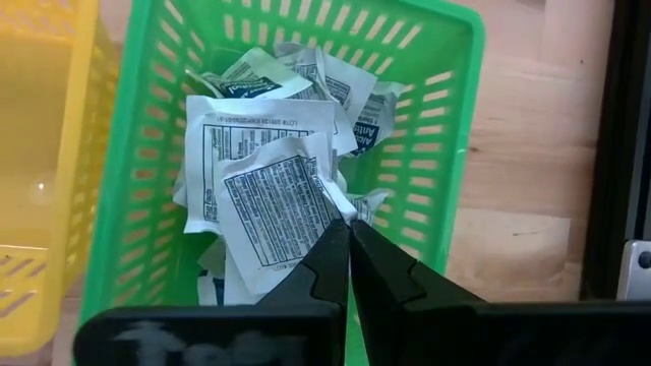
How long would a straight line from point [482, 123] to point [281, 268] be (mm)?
Approx. 138 mm.
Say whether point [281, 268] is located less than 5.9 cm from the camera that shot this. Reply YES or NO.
NO.
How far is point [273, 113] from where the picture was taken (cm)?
Approx. 12.0 cm.
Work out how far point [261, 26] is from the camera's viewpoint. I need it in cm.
Approx. 13.6 cm.
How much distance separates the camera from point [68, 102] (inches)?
Approx. 3.6 in.
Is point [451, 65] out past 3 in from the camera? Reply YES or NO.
YES.
